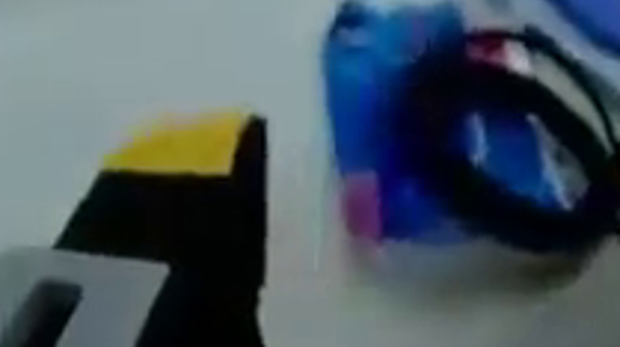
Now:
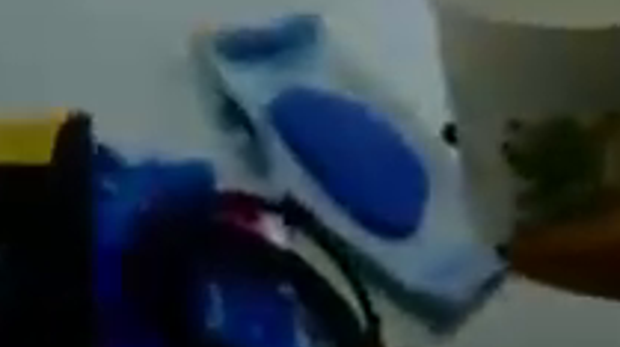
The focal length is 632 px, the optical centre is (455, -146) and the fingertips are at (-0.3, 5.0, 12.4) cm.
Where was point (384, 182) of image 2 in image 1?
[614, 1]
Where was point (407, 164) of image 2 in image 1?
out of view
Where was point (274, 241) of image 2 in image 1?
[518, 71]
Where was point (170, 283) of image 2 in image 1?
[436, 123]
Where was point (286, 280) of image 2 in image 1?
[532, 110]
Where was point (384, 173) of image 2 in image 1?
out of view
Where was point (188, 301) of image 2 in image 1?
[455, 138]
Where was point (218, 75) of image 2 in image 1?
out of view
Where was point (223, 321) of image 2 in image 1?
[486, 155]
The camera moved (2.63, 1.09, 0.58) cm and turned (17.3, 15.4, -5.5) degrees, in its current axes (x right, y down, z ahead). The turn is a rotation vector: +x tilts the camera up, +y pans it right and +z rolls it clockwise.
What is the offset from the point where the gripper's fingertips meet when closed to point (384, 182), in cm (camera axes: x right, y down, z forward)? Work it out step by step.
In image 1: (614, 1)
Lens distortion: too large to triangulate
Depth by eye ≈ 31.7 cm
Right of the camera ≈ -4.0 cm
Down from the camera ≈ 18.3 cm
Offset = (right, down, depth) - fingertips = (-4.0, 18.3, 31.7) - (-0.3, 5.0, 12.4) = (-3.7, 13.3, 19.3) cm
Between the fingers? no
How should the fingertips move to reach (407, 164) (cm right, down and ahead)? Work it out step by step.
In image 1: out of view, so can't triangulate
Depth by eye ≈ 34.1 cm
Right of the camera ≈ -2.8 cm
Down from the camera ≈ 18.4 cm
Offset = (right, down, depth) - fingertips = (-2.8, 18.4, 34.1) - (-0.3, 5.0, 12.4) = (-2.5, 13.4, 21.7) cm
Between the fingers? no
